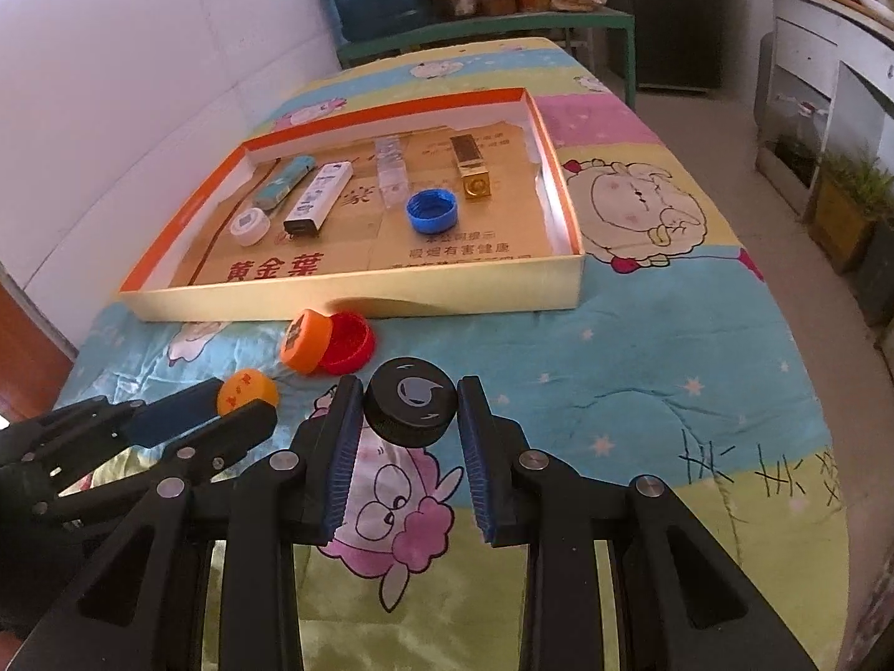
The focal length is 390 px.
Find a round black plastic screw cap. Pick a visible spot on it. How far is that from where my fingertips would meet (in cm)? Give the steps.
Where the fingertips would meet: pixel (415, 393), depth ≈ 12.9 cm
Round black plastic screw cap: pixel (411, 408), depth ≈ 11.6 cm
Forward = object depth − fingertip depth = 11.6 − 12.9 = -1.3 cm
Right of the fingertips ≈ -0.1 cm
Down from the fingertips ≈ 0.1 cm
Distance = √(forward² + right² + down²) = √((-1.3)² + (-0.1)² + 0.1²) = 1.3 cm
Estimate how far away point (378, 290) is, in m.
0.177
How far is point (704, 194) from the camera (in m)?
0.204
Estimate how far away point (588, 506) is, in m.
0.061
